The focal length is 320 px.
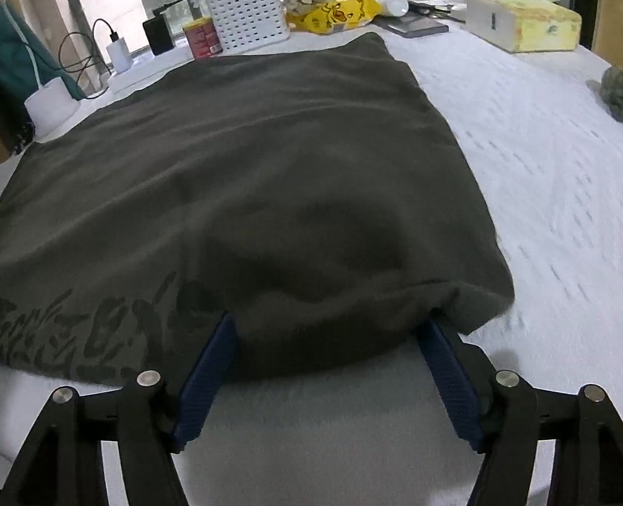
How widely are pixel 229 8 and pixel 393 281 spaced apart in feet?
1.360

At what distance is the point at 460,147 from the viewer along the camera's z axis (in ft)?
0.567

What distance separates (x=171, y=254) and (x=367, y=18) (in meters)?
0.390

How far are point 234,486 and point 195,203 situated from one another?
15.2cm

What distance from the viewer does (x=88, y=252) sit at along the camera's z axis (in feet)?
0.608

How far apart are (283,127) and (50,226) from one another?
0.222 meters

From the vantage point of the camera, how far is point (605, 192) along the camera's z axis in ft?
0.428

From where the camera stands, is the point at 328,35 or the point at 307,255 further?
the point at 328,35

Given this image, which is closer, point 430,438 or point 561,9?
point 430,438

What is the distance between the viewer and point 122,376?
130 millimetres

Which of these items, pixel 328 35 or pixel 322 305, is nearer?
pixel 322 305

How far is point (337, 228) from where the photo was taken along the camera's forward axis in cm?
14.9

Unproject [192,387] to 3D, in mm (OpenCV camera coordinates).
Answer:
(-31, 35, 76)

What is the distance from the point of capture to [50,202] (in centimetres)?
24.3

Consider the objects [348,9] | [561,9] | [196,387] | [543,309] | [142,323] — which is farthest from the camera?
[348,9]

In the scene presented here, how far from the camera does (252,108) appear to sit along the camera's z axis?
23.9cm

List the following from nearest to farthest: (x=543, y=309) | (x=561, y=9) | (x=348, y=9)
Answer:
(x=543, y=309) → (x=561, y=9) → (x=348, y=9)

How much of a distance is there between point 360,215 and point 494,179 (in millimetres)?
83

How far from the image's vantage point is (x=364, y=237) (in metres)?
0.142

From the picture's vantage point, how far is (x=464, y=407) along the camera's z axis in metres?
0.069

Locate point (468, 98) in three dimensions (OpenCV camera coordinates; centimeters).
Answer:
(12.0, -11.7, 20.8)

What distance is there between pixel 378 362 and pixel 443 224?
6.8 cm

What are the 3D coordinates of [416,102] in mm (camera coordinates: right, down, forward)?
(74, -105, 202)
